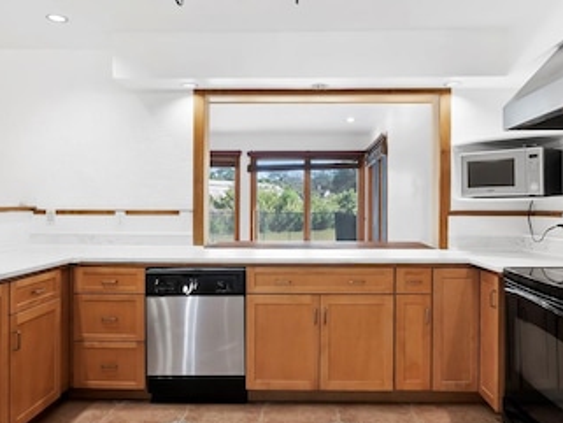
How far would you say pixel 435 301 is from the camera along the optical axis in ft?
9.55

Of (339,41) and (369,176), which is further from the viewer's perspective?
(369,176)

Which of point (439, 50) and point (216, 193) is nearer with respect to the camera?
point (439, 50)

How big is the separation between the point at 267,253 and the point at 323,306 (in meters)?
0.55

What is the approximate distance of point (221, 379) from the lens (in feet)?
9.81

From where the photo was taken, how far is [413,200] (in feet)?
14.5

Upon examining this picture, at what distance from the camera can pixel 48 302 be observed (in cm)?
276

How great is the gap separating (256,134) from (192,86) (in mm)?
3941

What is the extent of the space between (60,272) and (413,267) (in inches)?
81.9

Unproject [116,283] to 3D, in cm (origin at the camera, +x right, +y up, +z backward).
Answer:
(-99, -44, -302)

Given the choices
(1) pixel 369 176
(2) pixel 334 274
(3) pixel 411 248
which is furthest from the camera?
(1) pixel 369 176

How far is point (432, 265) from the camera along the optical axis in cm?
292

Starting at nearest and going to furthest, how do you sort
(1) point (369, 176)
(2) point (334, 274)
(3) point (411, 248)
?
(2) point (334, 274) → (3) point (411, 248) → (1) point (369, 176)

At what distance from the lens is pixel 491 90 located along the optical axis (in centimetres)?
345

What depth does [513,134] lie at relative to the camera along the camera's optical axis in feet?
10.6

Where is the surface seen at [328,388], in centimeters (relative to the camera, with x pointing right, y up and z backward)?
(29, -106, -294)

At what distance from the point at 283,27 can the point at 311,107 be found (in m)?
2.58

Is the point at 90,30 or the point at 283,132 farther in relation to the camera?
the point at 283,132

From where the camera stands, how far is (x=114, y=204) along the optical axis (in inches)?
147

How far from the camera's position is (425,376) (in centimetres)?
290

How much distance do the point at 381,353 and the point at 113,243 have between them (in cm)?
211

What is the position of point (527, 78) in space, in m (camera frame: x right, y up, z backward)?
(1.53, 0.83, -2.99)

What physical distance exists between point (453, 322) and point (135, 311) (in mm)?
1919
